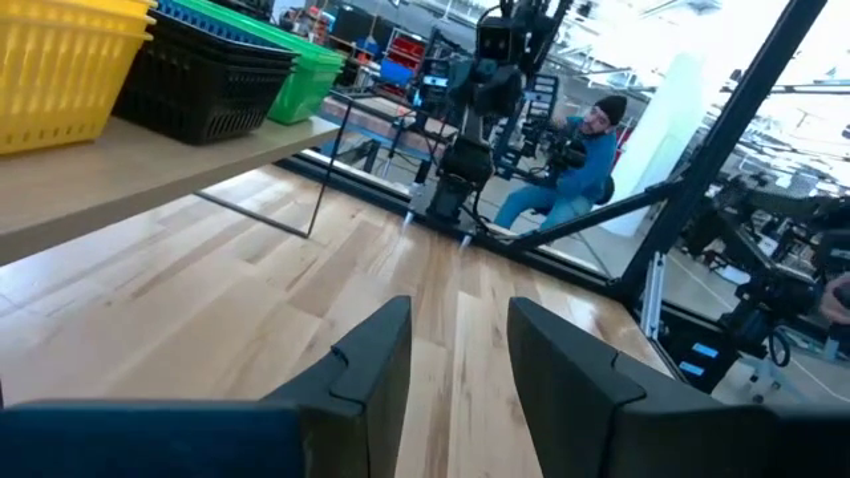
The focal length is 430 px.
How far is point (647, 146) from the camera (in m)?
3.73
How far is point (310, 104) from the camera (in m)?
0.43
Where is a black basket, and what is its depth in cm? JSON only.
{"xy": [205, 79], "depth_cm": 23.8}
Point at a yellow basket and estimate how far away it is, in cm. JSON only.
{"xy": [69, 40], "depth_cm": 16.6}
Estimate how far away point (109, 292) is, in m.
0.33
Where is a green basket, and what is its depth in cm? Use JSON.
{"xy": [308, 84], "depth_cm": 39.4}
